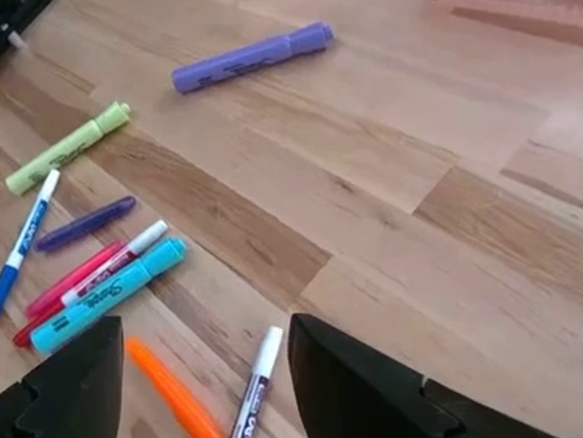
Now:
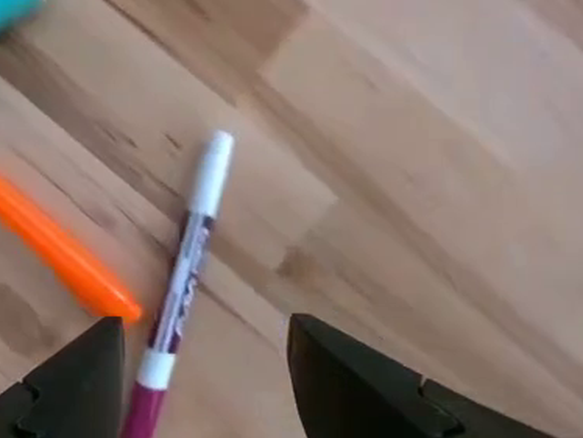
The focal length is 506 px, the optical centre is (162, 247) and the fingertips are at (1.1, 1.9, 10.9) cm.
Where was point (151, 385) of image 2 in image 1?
out of view
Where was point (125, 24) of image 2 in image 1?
[228, 271]
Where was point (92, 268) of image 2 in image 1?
[193, 409]
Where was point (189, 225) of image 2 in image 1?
[251, 381]
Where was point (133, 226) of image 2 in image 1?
[221, 384]
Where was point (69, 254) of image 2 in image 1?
[181, 399]
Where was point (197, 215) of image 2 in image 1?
[256, 375]
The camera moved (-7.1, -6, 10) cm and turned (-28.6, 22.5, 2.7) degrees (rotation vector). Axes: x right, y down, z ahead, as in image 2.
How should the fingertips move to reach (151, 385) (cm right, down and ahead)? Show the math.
Same point in image 1: out of view, so can't triangulate
Depth ≈ 17.3 cm
Right of the camera = (x - centre x) × depth / focal length = (151 - 162) × 17.3 / 506 = -0.4 cm
Down from the camera = (y - centre y) × depth / focal length = (385 - 247) × 17.3 / 506 = 4.7 cm
Offset = (right, down, depth) - fingertips = (-0.4, 4.7, 17.3) - (1.1, 1.9, 10.9) = (-1.5, 2.8, 6.4) cm
Between the fingers? no
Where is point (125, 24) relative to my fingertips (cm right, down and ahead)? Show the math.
Same point in image 1: (228, 271)
Lens distortion: small
Corrected for the turn = (228, 271) rotated by (28.6, -22.5, -2.7) degrees = (12, -4)
Parallax in x = 12 - 125 = -113 px
Pixels from centre = 12 - 162 = -150 px
Depth = (focal length × move right - pixels from centre × move ahead) / parallax = (506 × (-7.1) - (-150) × 10) / (-113) = (-3592.6 - (-1500)) / (-113) = -2092.6 / (-113) = 18.5 cm
Right of the camera = (x - centre x) × depth / focal length = (125 - 162) × 18.5 / 506 = -1.4 cm
Down from the camera = (y - centre y) × depth / focal length = (24 - 247) × 18.5 / 506 = -8.2 cm
Offset = (right, down, depth) - fingertips = (-1.4, -8.2, 18.5) - (1.1, 1.9, 10.9) = (-2.5, -10.1, 7.6) cm
Between the fingers? no
